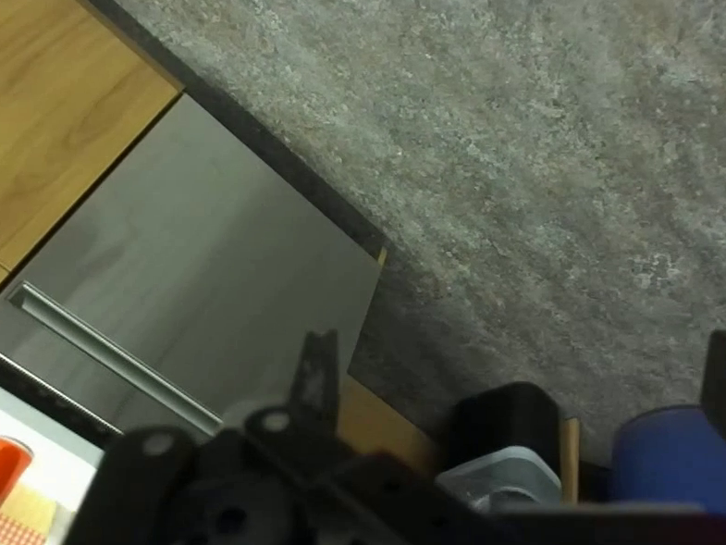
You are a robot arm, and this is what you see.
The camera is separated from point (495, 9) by 1.3 metres.
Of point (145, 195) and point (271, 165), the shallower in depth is point (145, 195).
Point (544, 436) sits 2.0 metres from the camera.
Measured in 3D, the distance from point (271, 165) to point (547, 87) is 0.7 metres.
